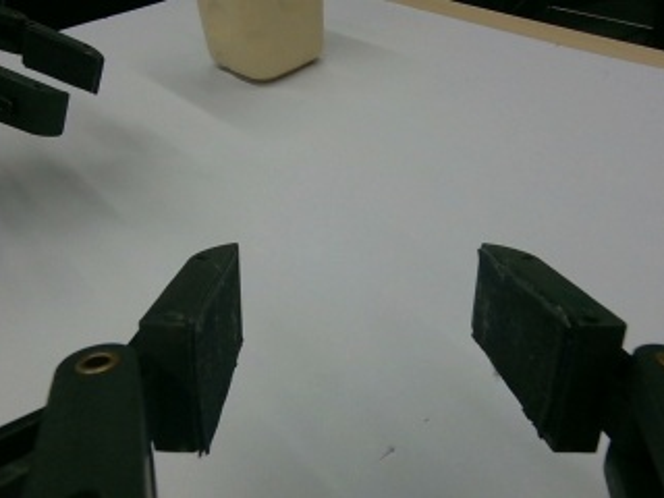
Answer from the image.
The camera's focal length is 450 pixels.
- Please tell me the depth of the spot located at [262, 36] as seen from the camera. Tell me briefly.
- About 33.5 centimeters.
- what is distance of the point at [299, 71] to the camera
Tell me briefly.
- The point at [299, 71] sits about 38.1 centimeters away.
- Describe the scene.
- Two dark gripper fingers are open over a pale, mostly bare tabletop. A cream-coloured object with rounded corners stands near the far edge, and part of another dark gripper reaches in from the left. The table has a light tan edge, with a dark background beyond it.
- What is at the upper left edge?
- Part of another dark gripper
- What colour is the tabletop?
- White or pale grey
